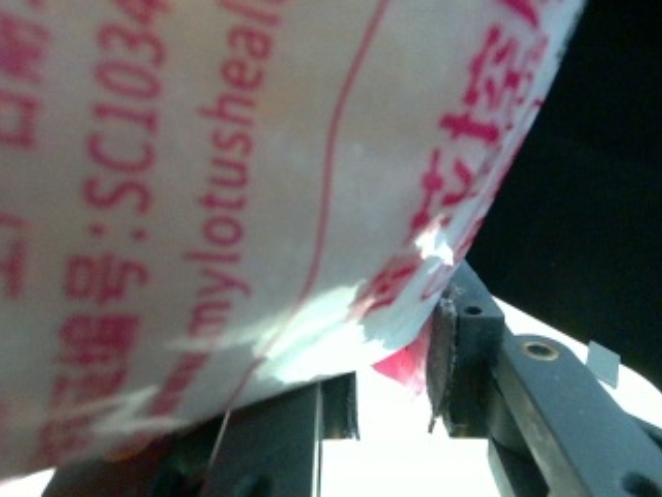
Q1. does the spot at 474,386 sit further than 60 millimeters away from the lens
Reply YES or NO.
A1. YES

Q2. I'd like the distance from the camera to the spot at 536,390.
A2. about 6.2 centimeters

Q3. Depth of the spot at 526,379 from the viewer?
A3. about 6.4 centimeters

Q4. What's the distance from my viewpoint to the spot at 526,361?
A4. about 6.8 centimeters

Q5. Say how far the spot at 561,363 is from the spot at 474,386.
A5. about 1.6 centimeters

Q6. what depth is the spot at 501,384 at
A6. about 7.2 centimeters

